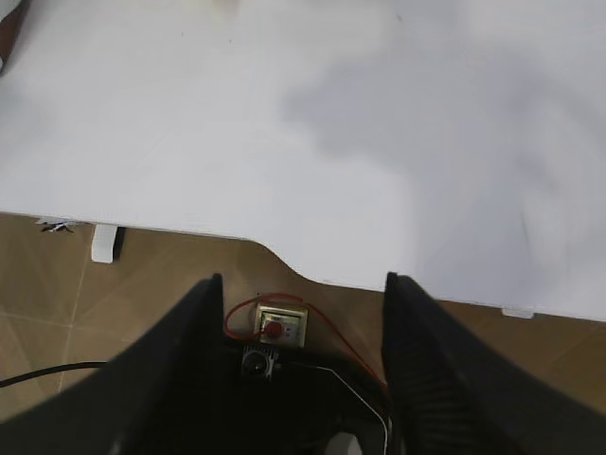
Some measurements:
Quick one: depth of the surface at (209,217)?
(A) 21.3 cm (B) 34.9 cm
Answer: (B) 34.9 cm
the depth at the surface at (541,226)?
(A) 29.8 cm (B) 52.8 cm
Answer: (A) 29.8 cm
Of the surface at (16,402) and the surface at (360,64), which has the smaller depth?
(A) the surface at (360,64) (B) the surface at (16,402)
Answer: (A) the surface at (360,64)
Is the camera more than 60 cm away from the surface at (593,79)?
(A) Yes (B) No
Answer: (B) No
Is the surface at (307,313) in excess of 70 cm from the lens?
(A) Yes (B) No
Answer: (A) Yes
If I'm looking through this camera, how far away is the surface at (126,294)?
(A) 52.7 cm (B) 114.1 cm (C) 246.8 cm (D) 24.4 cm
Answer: (B) 114.1 cm
